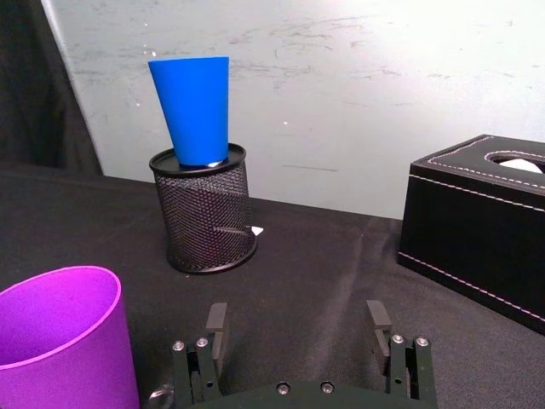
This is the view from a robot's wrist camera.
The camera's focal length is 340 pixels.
How far apart are the blue cup located at 195,108 and the surface at 111,26 in real space, point to point, in mm? Roughly is fine. Tell me briefly. That's roughly 714 mm.
Determine the distance from the surface at 270,95 to the black tissue box located at 481,222. In mm, please. Roughly is fine. Tell me briefly. I'd say 524 mm.
Estimate how far from the lens the black tissue box located at 481,222 is. In mm, please. Roughly is fine. Tell me briefly. Roughly 230 mm.
Give me the range from the camera to the blue cup located at 195,108. In mm, please. Roughly is fine. Tell me briefly. About 255 mm from the camera.
